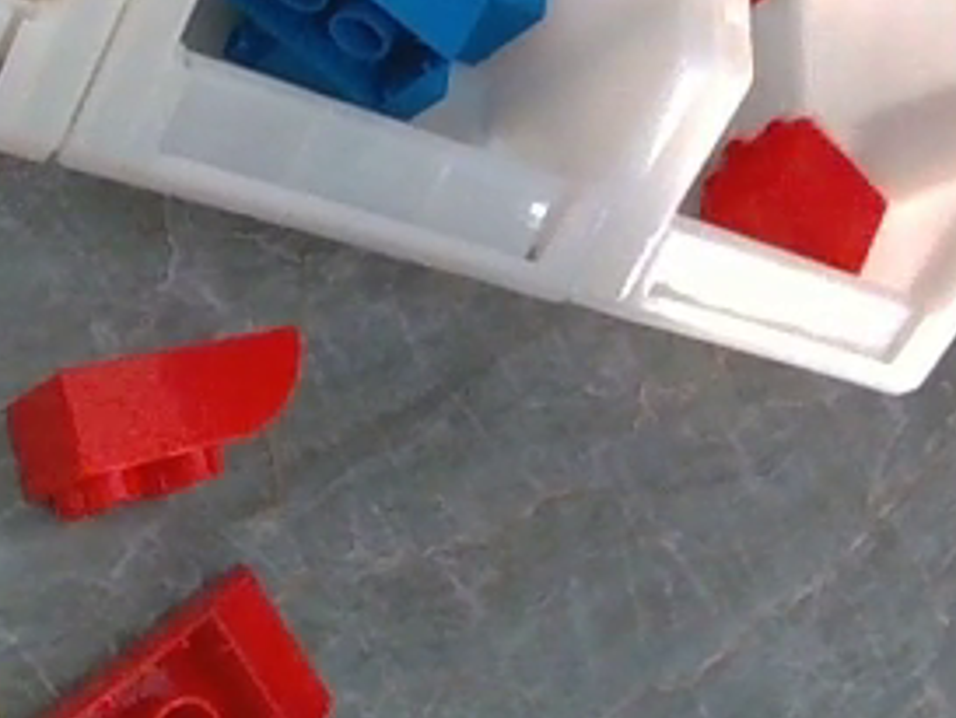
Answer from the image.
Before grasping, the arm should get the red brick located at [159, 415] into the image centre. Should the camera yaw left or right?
Left.
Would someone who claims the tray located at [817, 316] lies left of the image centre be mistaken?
Yes.
